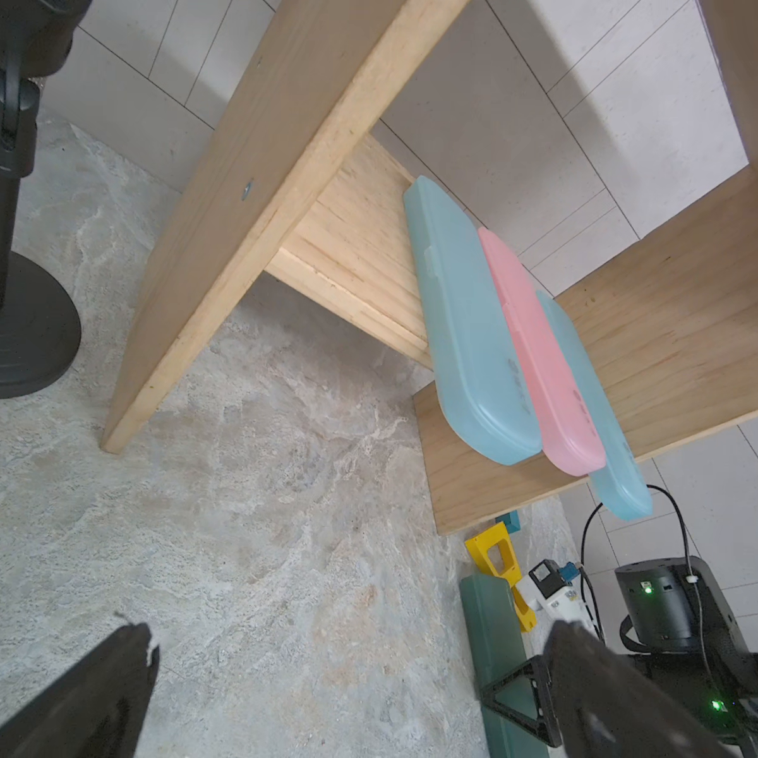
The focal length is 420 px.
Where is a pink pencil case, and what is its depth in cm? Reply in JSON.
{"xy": [573, 448], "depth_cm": 27.4}
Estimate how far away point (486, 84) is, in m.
0.441
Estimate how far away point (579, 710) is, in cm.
7.8
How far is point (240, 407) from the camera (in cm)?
39.0
